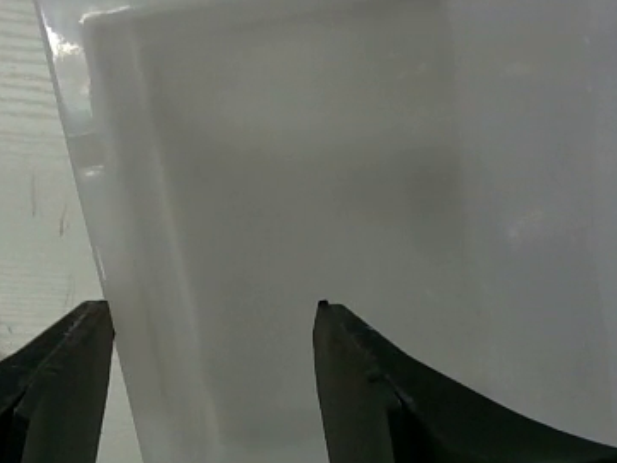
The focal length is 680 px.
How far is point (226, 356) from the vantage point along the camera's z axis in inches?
9.31

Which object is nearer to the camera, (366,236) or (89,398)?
(89,398)

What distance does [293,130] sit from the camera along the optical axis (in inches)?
8.73

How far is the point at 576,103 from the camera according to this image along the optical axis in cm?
23.2

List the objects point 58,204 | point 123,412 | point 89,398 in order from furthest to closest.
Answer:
1. point 123,412
2. point 58,204
3. point 89,398

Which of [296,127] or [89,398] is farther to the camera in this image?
[296,127]

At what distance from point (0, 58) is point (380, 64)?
12.2cm

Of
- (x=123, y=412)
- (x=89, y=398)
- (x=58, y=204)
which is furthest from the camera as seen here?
(x=123, y=412)

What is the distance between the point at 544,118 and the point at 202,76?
4.43 inches

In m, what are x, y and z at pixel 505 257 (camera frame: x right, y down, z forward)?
(0.066, 0.009, 0.242)

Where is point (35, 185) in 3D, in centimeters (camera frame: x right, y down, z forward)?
(-9.1, -1.5, 21.4)

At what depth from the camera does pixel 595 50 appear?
0.752ft

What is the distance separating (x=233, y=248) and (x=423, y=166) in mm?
69

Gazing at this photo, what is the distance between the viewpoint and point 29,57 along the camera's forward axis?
0.20 metres

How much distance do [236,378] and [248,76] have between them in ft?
0.34

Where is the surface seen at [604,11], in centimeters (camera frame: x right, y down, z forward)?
(9.3, -7.0, 22.6)

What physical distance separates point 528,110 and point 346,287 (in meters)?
0.08

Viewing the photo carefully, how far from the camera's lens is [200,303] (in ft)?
0.76

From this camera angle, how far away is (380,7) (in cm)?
21.6

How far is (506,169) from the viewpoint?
0.23m

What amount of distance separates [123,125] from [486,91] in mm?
118

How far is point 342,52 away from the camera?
21.8 cm

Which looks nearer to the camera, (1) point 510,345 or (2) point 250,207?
(2) point 250,207
